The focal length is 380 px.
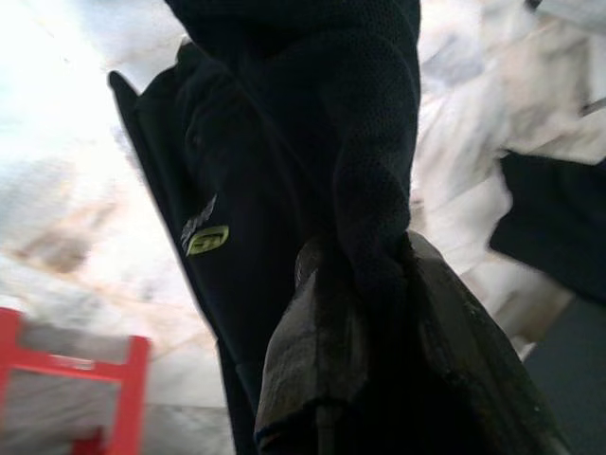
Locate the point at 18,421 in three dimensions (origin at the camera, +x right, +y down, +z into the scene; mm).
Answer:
(-642, 443, 867)

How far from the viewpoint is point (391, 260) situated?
65 millimetres

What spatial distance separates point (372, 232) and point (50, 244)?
848 mm

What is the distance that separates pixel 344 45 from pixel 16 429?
1.145 metres

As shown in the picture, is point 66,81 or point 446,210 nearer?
point 66,81

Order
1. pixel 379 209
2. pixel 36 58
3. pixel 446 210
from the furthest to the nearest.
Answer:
pixel 446 210 > pixel 36 58 > pixel 379 209

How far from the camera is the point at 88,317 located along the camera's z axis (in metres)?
0.835

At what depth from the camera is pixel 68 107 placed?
25.85 inches

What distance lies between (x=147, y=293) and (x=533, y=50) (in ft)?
3.582

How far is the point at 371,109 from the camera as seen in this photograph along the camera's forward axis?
0.073 meters

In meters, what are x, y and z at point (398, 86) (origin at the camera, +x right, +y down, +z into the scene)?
(0.019, -0.027, 0.076)

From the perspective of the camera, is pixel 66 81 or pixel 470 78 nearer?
pixel 66 81

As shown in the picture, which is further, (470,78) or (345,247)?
(470,78)

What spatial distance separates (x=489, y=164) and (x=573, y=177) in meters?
0.253

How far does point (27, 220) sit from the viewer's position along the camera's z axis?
71.2 cm

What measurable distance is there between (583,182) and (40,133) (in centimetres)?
105.4

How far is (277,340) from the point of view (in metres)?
0.060

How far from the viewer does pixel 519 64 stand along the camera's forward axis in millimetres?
951

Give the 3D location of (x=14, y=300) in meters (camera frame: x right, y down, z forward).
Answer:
(-0.582, 0.154, 0.770)

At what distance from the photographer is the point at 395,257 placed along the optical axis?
67 millimetres

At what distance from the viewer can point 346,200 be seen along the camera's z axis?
69 millimetres

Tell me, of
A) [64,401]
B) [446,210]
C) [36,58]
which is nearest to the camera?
[36,58]

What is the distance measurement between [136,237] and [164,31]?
39.9 centimetres
